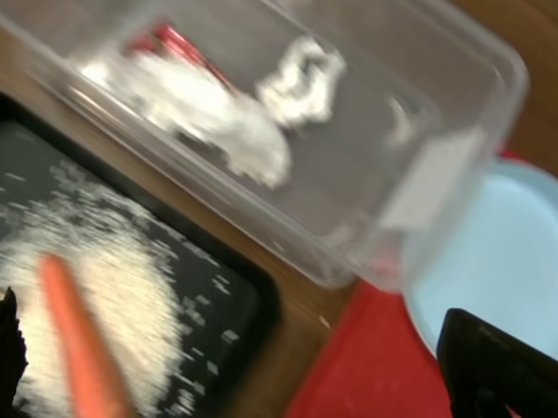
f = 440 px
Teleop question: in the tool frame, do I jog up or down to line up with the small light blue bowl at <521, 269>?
down
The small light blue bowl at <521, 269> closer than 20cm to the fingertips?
no
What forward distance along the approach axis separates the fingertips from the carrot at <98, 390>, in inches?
4.9in
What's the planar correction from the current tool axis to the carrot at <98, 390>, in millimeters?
left by 87mm, down by 180mm
